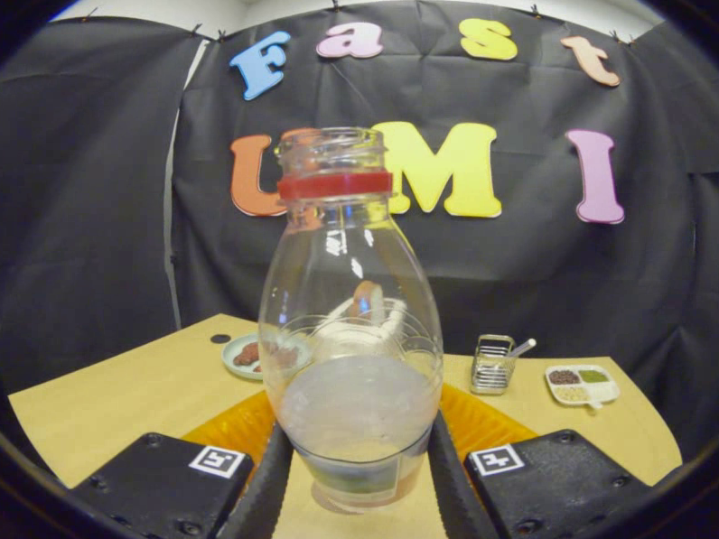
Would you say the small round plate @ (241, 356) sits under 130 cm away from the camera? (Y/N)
Y
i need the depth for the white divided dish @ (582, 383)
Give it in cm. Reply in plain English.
The white divided dish @ (582, 383) sits 41.1 cm from the camera.
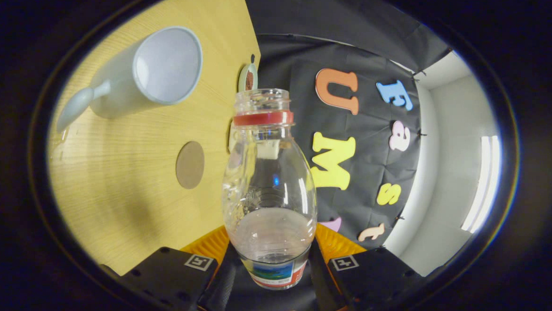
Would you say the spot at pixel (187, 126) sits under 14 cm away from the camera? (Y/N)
N
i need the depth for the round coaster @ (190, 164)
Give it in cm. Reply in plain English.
The round coaster @ (190, 164) sits 30.2 cm from the camera.
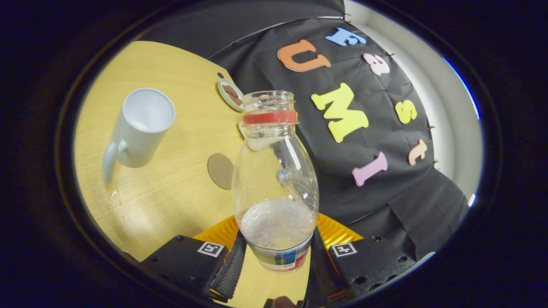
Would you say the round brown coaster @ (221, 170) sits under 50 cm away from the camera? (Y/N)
Y
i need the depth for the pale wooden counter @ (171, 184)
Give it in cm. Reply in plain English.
The pale wooden counter @ (171, 184) sits 18.7 cm from the camera.
